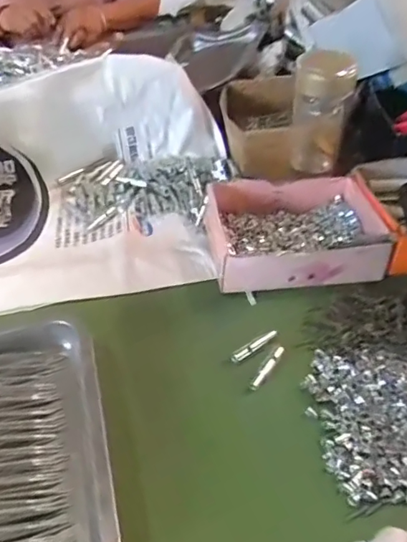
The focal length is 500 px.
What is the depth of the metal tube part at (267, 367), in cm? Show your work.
Endpoints: (282, 346), (251, 390)
Physical size ≈ 5.1 cm
Size in pixels = sqrt((282 - 251)^2 + (390 - 346)^2) = 54 px
Distance from the camera = focal length * physical size / size in pixels = 500 * 5.1 / 54 = 47.2 cm
